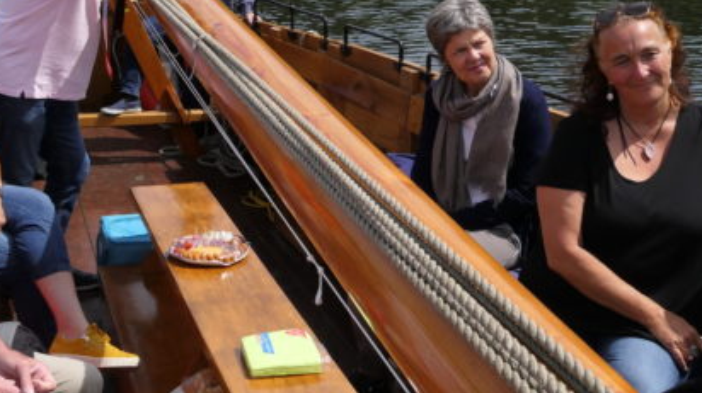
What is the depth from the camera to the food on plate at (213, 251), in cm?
246.3
